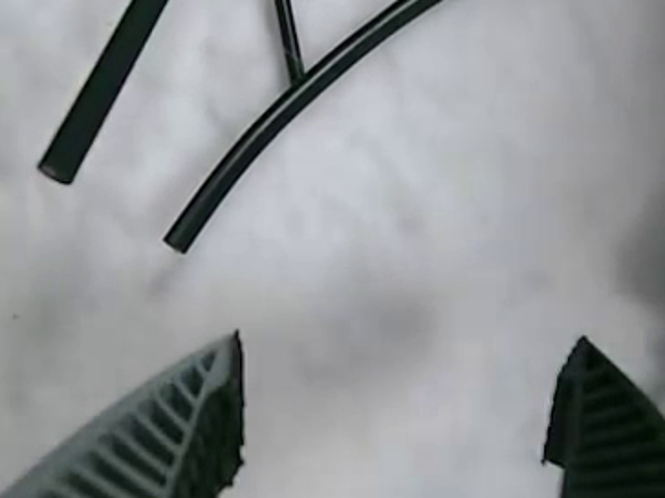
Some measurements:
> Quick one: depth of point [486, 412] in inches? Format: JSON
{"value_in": 6.1}
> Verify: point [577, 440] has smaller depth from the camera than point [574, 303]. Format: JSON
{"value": true}
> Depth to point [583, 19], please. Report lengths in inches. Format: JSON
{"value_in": 6.1}
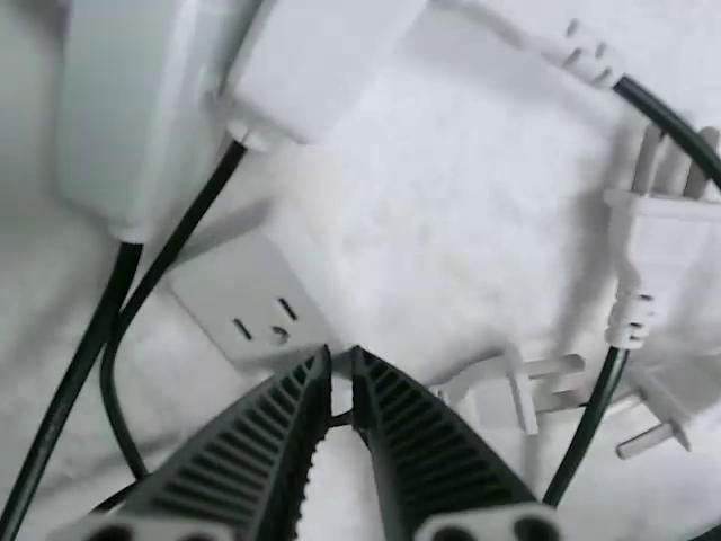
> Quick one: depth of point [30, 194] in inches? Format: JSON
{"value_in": 4.6}
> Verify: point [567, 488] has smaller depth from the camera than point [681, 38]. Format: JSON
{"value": false}
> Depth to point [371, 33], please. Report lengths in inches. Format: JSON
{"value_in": 2.9}
